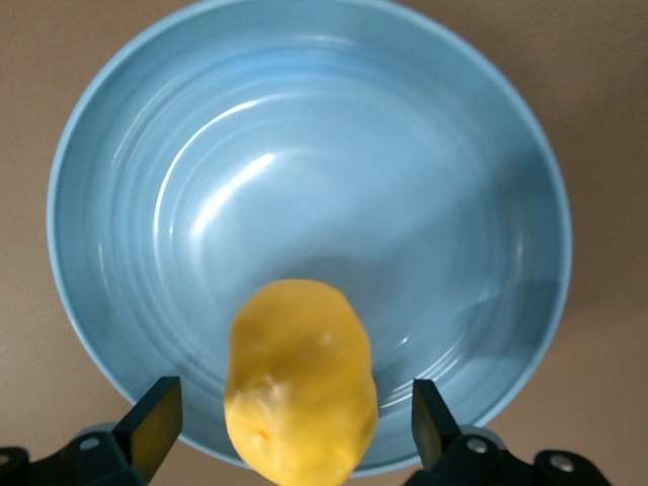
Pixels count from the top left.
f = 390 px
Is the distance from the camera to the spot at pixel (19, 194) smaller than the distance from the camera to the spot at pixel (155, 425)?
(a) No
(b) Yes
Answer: a
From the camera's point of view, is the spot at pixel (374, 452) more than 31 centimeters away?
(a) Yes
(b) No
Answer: b
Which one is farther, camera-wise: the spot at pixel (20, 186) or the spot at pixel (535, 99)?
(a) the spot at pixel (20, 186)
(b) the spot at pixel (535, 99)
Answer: a
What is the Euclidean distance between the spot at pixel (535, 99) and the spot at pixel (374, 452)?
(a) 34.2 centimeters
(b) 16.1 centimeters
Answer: b
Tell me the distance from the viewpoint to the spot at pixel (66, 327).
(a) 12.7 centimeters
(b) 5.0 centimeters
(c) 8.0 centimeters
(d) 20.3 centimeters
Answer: d
